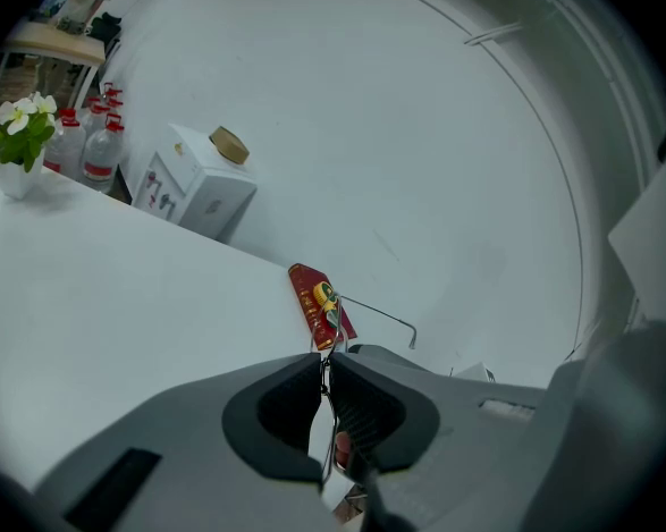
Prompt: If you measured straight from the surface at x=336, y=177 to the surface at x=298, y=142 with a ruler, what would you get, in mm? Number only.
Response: 216

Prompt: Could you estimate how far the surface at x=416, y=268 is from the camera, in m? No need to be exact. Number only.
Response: 0.69

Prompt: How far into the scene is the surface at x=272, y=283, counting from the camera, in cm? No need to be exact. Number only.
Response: 48

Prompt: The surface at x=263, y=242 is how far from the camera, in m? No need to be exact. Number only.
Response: 0.73

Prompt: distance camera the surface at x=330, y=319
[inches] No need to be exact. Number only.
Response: 19

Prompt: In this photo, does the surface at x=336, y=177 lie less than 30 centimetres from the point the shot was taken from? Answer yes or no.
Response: no

